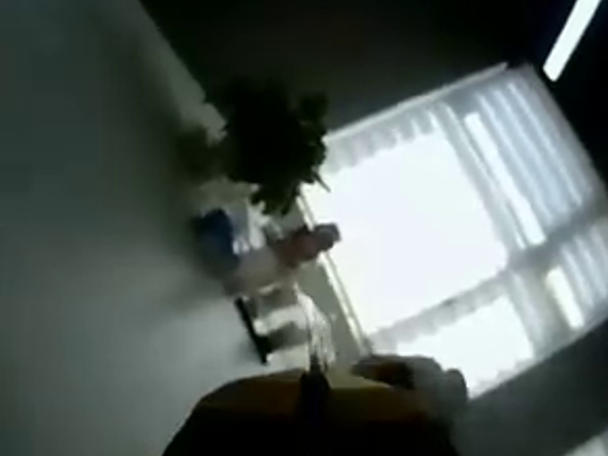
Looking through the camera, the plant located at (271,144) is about 108.9 cm away.
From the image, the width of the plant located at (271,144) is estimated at 26.2 cm.
